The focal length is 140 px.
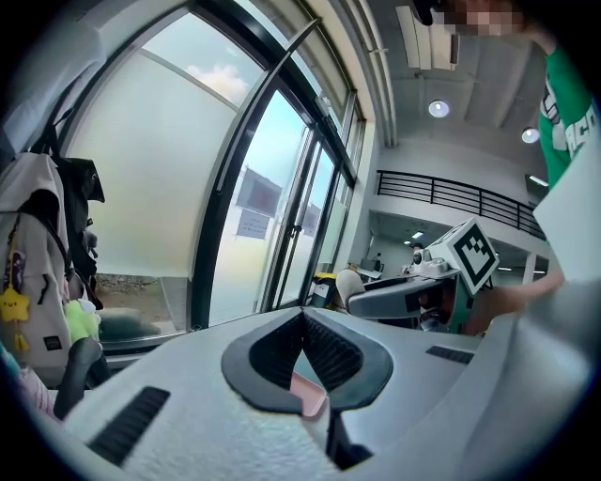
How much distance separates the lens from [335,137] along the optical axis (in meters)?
1.695

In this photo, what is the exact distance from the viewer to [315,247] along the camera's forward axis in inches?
82.54

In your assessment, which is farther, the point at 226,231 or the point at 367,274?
the point at 367,274

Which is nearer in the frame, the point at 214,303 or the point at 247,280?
the point at 214,303

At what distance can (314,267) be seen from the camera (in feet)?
6.922

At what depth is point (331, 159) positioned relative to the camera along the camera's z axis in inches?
76.12

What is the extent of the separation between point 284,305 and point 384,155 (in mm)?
4739

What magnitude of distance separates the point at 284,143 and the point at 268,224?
0.774 meters

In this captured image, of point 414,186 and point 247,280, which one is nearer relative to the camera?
point 247,280

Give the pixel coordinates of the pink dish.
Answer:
(311, 396)

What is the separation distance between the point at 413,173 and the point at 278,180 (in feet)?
13.208

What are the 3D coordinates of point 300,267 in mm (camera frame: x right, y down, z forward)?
(9, 394, 1921)

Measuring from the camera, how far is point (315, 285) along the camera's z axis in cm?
223.4

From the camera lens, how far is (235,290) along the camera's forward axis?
115.2 cm

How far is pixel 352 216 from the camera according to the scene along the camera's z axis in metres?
2.828

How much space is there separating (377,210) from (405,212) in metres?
0.742

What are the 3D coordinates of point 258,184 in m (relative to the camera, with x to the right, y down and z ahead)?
(-0.328, -0.438, 1.080)

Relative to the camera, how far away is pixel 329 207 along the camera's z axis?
2.096 m
